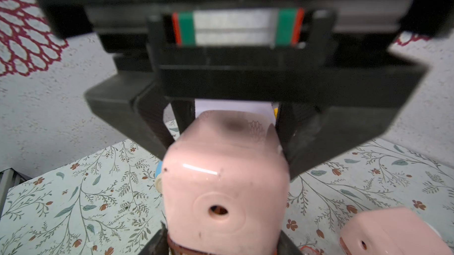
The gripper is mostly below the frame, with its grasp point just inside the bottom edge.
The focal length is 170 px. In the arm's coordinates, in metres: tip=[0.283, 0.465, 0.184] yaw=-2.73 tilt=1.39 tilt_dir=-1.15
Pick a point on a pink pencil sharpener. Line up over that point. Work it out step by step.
Pink pencil sharpener: at (393, 247)
Where the gripper would land: (221, 240)
Gap right in the picture ≈ 0.160 m
Gap up in the picture ≈ 0.028 m, ignoring height (the point only appears below the landing spot because of the viewpoint)
Picture right, in the arm's axes = (cos(yaw), sin(yaw)) = (cos(-2.73), sin(-2.73)) = (-0.916, -0.400)
Picture up, in the arm's axes = (-sin(yaw), cos(yaw)) = (0.400, -0.916)
Move = gap right × picture right + gap up × picture up = 0.160 × (-0.916, -0.400) + 0.028 × (0.400, -0.916) = (-0.135, -0.090) m
New position = tip + move = (0.283, 0.465) + (-0.135, -0.090) = (0.148, 0.375) m
Distance to move = √((-0.135)² + (-0.090)²) = 0.162 m
Already lined up (within 0.02 m)? 0.162 ≥ 0.02, so no
